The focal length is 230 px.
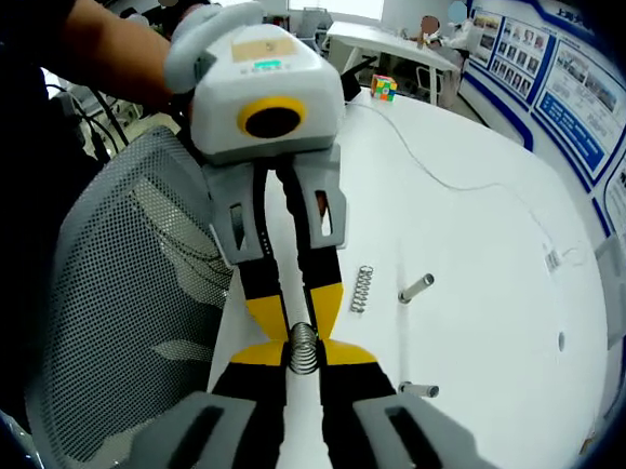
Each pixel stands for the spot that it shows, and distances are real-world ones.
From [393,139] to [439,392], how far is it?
16.91 inches

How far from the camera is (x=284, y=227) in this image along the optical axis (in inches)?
11.07

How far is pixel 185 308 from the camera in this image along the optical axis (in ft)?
0.71

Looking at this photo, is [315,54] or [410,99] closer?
[315,54]

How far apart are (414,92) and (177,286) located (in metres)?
2.54

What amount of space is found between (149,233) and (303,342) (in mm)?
171

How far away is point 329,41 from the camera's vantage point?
6.779ft

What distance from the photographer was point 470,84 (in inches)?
94.96

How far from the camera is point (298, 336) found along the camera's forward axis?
0.12 m

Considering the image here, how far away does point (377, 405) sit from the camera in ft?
0.16

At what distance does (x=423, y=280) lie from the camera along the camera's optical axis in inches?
7.68

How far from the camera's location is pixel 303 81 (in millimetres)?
67

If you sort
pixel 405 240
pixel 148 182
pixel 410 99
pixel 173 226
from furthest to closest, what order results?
pixel 410 99
pixel 405 240
pixel 173 226
pixel 148 182

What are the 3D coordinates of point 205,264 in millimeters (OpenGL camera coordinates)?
(-127, -36, -249)

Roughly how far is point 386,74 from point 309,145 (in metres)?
2.80

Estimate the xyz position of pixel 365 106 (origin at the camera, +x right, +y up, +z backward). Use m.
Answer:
(0.125, 0.296, -0.459)

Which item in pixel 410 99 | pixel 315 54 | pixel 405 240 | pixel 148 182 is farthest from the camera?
pixel 410 99

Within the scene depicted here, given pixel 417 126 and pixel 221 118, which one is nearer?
pixel 221 118

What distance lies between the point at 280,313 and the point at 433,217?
0.28 meters

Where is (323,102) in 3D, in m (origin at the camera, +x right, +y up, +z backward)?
(0.005, 0.051, -0.078)

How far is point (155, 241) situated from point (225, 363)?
140 mm

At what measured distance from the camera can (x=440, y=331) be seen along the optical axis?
220 millimetres

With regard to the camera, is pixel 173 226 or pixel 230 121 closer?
pixel 230 121
